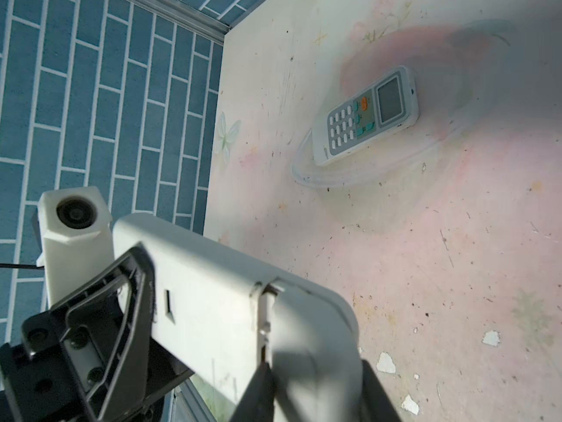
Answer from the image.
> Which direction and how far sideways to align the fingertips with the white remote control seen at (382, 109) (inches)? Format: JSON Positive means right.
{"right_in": 2.9}
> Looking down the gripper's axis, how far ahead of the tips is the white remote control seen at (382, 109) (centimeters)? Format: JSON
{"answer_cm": 23.4}
